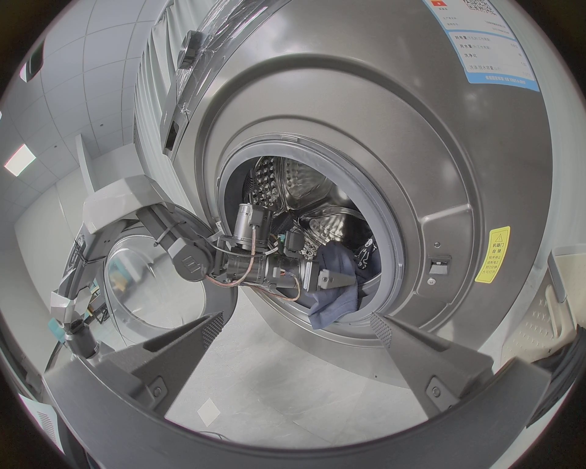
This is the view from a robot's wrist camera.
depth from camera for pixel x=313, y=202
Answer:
0.534 m
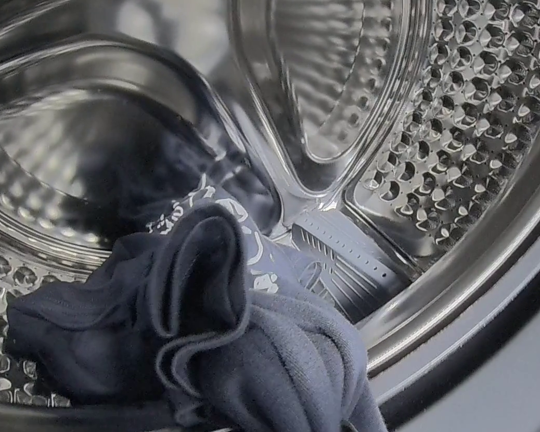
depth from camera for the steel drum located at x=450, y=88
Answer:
0.239 m
